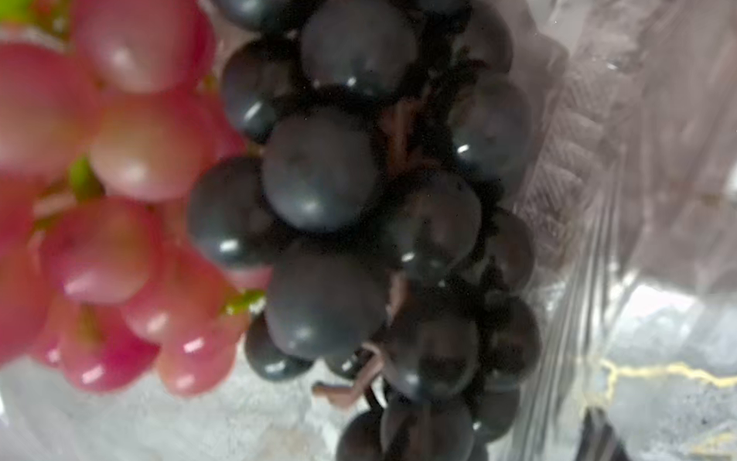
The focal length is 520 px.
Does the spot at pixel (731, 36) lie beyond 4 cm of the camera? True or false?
True
